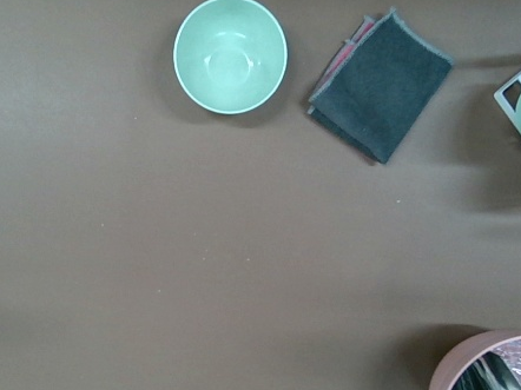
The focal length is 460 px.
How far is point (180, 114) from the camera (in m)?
0.545
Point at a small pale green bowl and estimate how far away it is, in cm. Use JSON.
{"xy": [229, 47], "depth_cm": 52.0}
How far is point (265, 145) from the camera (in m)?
0.551
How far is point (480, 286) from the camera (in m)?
0.577
